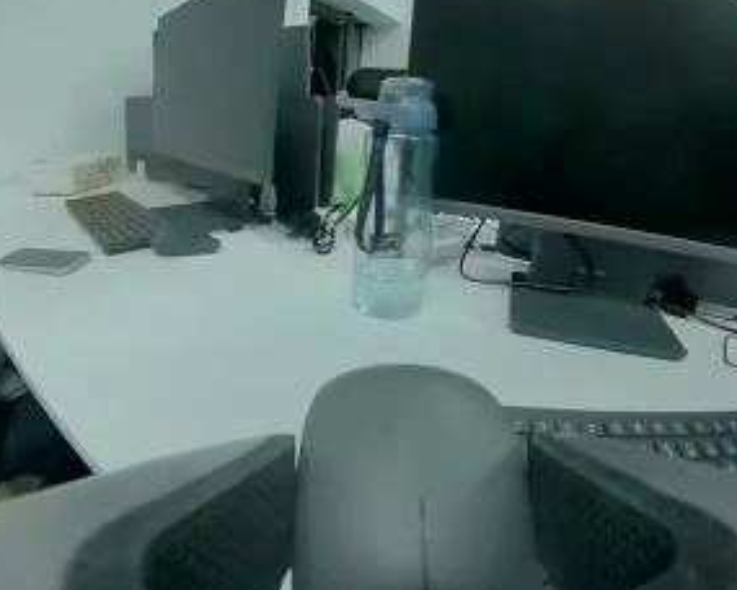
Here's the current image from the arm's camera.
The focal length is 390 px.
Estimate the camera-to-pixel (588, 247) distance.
18.1 inches
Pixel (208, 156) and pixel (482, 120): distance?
18.7 inches
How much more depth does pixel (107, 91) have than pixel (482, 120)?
30.1 inches
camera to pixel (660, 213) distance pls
14.4 inches
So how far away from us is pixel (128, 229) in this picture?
24.2 inches
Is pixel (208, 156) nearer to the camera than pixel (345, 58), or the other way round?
pixel (208, 156)
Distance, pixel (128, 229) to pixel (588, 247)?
28.2 inches
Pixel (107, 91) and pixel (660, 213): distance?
64.0 inches
